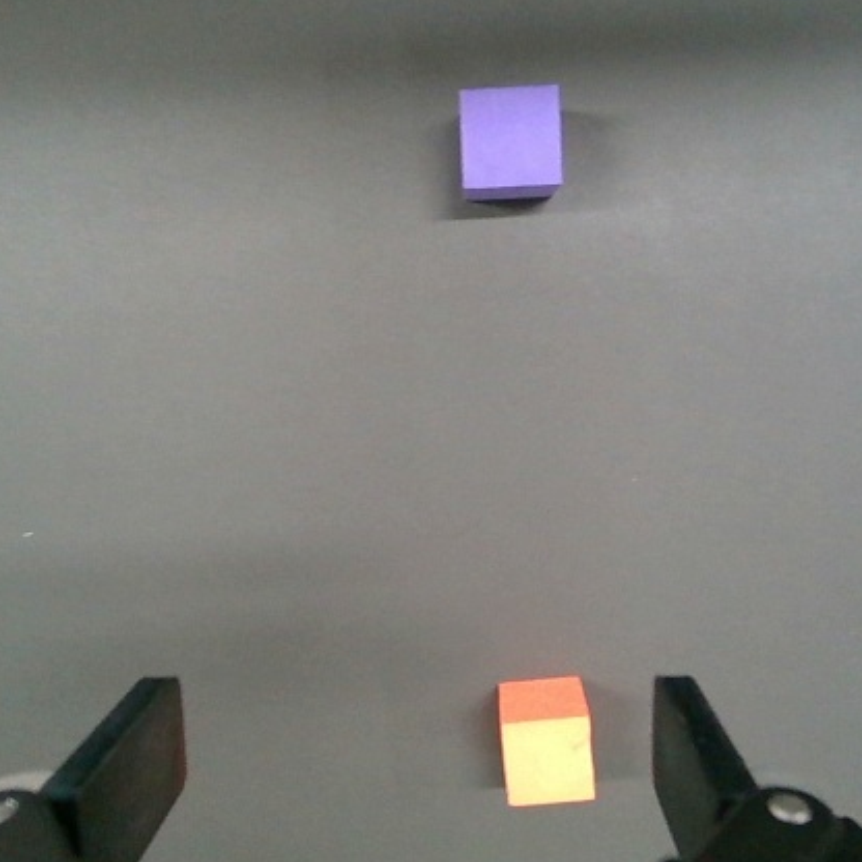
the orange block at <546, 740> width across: 0.063 m
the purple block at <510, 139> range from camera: 0.496 m
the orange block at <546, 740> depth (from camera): 0.550 m
